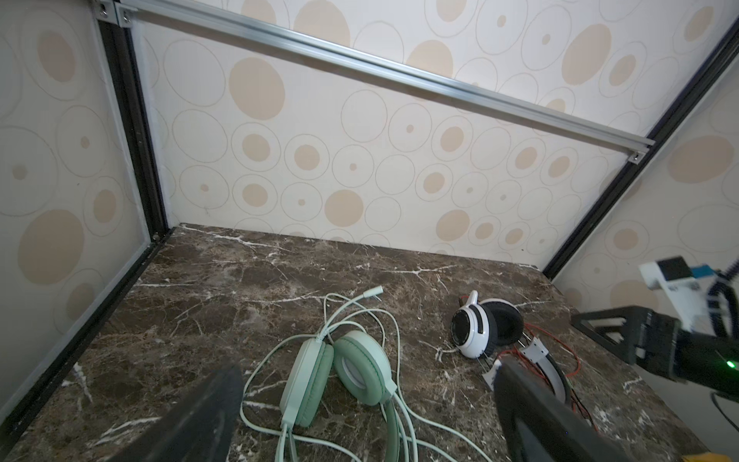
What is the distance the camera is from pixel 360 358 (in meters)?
0.373

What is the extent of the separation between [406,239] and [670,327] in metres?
0.539

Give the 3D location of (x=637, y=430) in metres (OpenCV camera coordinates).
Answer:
(0.525, 0.360, 0.499)

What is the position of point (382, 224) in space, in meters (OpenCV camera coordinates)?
(0.046, -0.019, 0.743)

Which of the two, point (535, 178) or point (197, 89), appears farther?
point (535, 178)

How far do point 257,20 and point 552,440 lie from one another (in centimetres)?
59.0

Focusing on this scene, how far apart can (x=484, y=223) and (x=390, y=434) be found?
612mm

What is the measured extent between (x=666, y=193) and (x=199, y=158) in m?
1.147

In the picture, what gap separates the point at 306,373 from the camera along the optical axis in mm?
331

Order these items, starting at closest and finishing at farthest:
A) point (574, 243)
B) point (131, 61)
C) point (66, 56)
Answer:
point (66, 56)
point (131, 61)
point (574, 243)

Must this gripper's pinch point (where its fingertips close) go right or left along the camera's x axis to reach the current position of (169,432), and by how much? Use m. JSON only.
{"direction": "left", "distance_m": 0.047}

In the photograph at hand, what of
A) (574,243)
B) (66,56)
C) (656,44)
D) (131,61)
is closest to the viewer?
(66,56)

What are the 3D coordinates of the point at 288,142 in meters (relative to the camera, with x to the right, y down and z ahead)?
(-0.176, -0.187, 0.584)

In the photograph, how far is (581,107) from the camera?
62.9 centimetres

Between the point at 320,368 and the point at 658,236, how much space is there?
2.943 feet

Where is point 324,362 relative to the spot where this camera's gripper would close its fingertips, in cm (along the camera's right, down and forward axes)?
(-5.6, 11.5, 25.6)

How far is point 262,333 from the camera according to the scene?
0.464 meters

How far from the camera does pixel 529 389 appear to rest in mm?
77

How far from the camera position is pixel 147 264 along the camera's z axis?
528 millimetres

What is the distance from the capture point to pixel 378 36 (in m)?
0.496

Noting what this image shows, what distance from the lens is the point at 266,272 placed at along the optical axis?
1.897 ft

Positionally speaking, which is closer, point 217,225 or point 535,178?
point 217,225

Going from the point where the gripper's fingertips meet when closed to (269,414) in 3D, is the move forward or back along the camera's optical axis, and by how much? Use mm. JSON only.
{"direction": "forward", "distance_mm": 277}

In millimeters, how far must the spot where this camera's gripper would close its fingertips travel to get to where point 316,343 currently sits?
301

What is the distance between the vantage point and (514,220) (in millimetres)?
800

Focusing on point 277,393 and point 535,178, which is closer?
point 277,393

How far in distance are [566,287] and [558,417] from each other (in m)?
1.036
